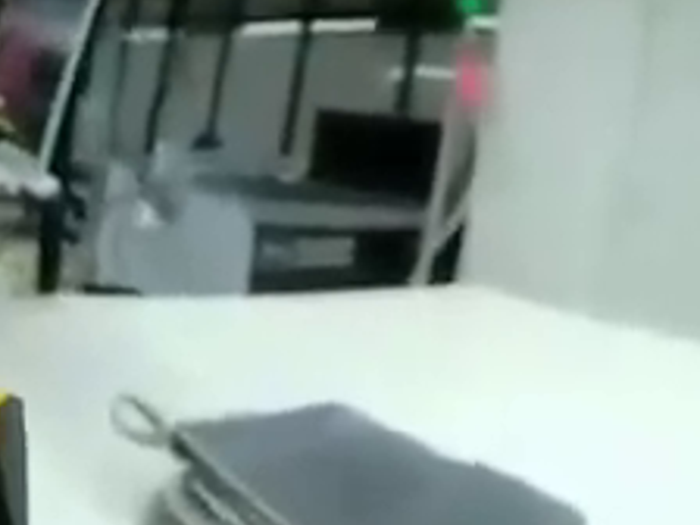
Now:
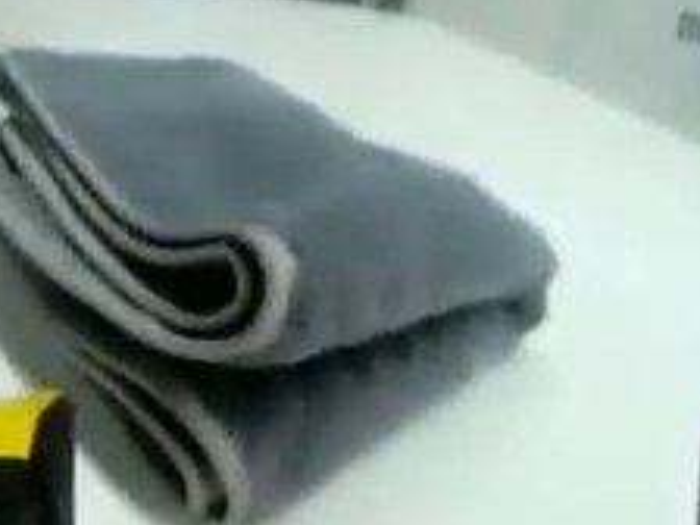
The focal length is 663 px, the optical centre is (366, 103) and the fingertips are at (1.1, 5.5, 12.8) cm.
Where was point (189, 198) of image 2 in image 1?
[335, 522]
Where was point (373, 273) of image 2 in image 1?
out of view
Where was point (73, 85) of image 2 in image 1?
[233, 444]
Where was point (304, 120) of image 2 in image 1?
[397, 446]
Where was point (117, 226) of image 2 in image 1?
out of view
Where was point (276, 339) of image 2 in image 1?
out of view
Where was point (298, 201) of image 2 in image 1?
[405, 514]
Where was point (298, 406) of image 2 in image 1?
out of view
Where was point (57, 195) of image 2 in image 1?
out of view
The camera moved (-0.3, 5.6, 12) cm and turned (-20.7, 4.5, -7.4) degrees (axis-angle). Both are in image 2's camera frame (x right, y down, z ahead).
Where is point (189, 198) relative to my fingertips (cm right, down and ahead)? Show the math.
Same point in image 1: (335, 522)
Lens distortion: too large to triangulate
Depth ≈ 18.7 cm
Right of the camera ≈ -5.2 cm
Down from the camera ≈ 2.8 cm
Offset = (right, down, depth) - fingertips = (-5.2, 2.8, 18.7) - (1.1, 5.5, 12.8) = (-6.3, -2.7, 5.9) cm
Between the fingers? no
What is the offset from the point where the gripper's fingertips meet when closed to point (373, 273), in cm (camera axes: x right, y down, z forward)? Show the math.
Same point in image 1: out of view, so can't triangulate
Depth ≈ 16.6 cm
Right of the camera = (x - centre x) · depth / focal length = (373 - 366) · 16.6 / 663 = 0.2 cm
Down from the camera = (y - centre y) · depth / focal length = (273 - 103) · 16.6 / 663 = 4.3 cm
Offset = (right, down, depth) - fingertips = (0.2, 4.3, 16.6) - (1.1, 5.5, 12.8) = (-0.9, -1.2, 3.8) cm
Between the fingers? no
